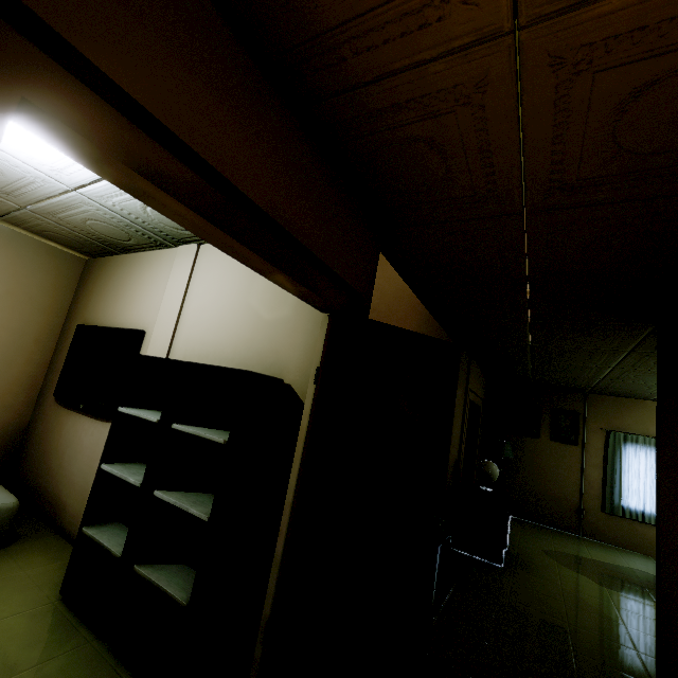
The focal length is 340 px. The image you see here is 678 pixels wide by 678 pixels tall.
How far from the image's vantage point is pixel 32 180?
2559 millimetres

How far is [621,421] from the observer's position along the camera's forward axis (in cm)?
677

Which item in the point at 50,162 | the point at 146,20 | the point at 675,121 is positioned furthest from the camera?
the point at 50,162

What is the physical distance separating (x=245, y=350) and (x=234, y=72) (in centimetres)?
171

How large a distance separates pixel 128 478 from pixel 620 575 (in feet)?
21.0

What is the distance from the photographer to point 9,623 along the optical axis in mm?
1990

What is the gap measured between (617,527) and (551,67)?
8268 mm

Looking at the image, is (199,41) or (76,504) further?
(76,504)

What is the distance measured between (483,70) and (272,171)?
33.1 inches

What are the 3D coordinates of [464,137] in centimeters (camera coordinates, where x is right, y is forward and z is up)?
(54, 147, 87)

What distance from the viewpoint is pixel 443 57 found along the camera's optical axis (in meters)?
1.17

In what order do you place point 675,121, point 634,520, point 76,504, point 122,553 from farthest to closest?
point 634,520, point 76,504, point 122,553, point 675,121

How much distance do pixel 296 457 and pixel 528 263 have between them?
2.05 meters

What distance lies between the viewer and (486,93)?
1.26 meters

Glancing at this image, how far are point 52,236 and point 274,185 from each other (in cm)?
372

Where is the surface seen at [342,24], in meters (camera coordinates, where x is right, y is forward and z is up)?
(0.01, 1.13, 1.04)

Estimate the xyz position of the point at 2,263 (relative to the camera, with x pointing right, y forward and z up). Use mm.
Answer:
(-3628, 3656, 817)

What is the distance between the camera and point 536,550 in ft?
17.1

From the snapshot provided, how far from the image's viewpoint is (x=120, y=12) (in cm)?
88

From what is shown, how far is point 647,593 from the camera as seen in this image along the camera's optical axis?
14.1 ft

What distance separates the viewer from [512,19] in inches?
40.4

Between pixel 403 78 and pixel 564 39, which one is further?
pixel 403 78

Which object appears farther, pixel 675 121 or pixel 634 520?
pixel 634 520
